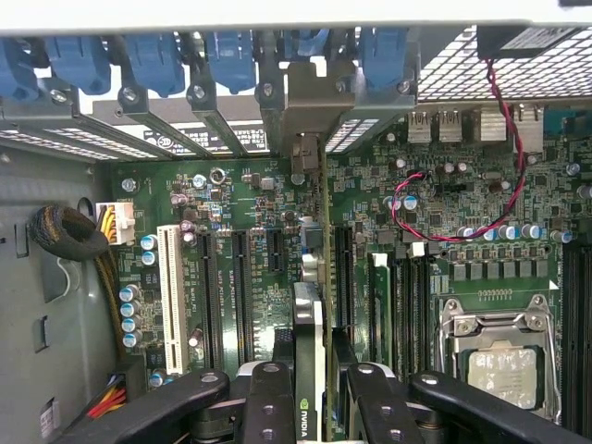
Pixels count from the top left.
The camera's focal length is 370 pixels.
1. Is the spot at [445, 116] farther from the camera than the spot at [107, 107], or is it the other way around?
spot at [445, 116]
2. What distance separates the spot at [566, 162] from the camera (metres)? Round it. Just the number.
0.22
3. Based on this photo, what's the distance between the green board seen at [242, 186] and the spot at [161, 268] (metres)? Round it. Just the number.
0.07
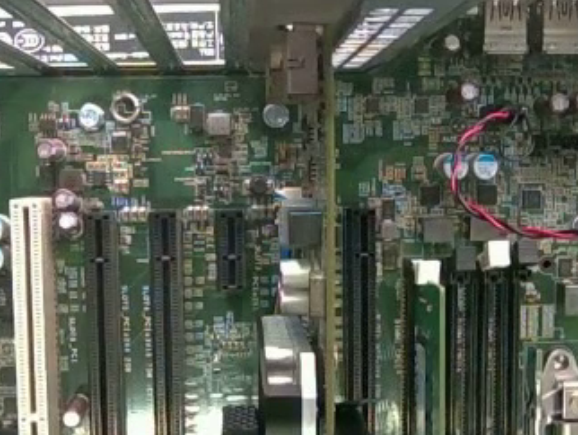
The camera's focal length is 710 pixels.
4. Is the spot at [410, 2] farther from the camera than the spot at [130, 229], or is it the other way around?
spot at [130, 229]
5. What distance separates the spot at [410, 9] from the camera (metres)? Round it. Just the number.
0.13
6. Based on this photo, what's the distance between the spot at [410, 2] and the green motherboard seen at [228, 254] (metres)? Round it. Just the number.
0.12
